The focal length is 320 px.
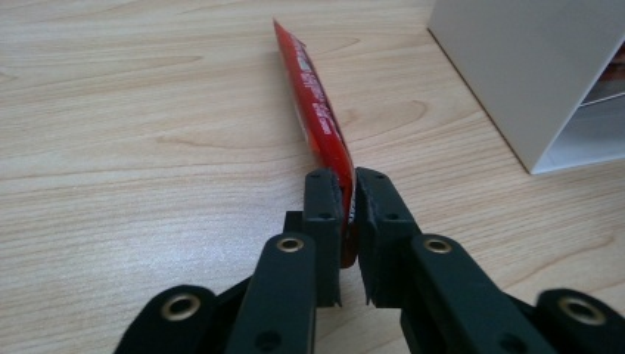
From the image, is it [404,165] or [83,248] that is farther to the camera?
[404,165]

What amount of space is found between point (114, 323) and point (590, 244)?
7.63 inches

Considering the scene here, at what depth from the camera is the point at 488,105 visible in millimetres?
176

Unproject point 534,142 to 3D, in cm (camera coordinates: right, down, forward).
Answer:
(10.6, -1.7, 15.2)

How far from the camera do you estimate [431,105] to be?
0.179 m

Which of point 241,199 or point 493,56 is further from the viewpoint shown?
point 493,56

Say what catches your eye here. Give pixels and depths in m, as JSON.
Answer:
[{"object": "white dispenser box", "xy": [524, 67], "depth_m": 0.152}, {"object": "long red sachet", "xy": [316, 109], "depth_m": 0.122}]

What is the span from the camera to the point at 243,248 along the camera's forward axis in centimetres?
12.6

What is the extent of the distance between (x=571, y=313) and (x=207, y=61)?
18.8 centimetres

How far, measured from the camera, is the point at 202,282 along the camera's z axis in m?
0.118

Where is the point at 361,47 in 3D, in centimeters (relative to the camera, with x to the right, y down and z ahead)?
(3.1, -8.2, 20.1)

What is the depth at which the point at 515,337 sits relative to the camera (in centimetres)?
4.8

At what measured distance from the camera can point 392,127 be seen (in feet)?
0.549

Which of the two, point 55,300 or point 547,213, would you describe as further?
point 547,213

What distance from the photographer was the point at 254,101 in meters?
0.169

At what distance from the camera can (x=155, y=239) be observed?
12.5 centimetres

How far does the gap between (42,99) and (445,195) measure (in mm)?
201

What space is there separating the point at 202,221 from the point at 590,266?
0.537 ft
